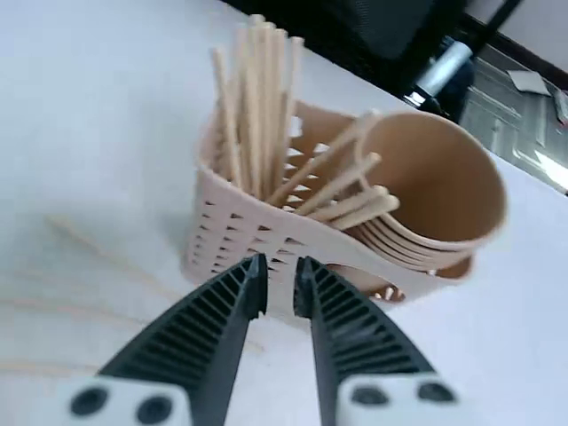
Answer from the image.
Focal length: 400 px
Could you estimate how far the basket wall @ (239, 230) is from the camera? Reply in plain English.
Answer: The basket wall @ (239, 230) sits about 21.9 centimeters away.
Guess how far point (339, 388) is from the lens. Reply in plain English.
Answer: Its depth is about 7.8 centimeters.
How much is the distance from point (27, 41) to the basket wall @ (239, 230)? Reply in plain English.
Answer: Close to 32.6 centimeters.
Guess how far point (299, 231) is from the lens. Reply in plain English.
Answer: It's roughly 19.7 centimeters from the lens.
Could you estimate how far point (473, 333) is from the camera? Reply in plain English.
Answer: Point (473, 333) sits about 36.7 centimeters away.
